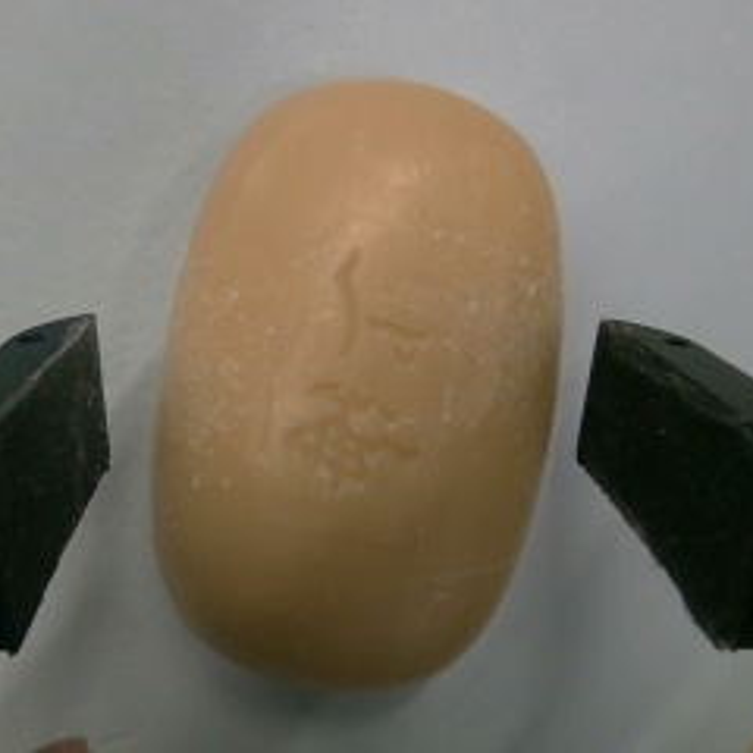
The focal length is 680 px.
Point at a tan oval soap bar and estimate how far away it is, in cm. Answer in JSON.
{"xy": [359, 378], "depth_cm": 9.3}
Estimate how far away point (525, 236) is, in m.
0.097
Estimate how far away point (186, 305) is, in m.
0.100
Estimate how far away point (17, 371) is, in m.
0.083
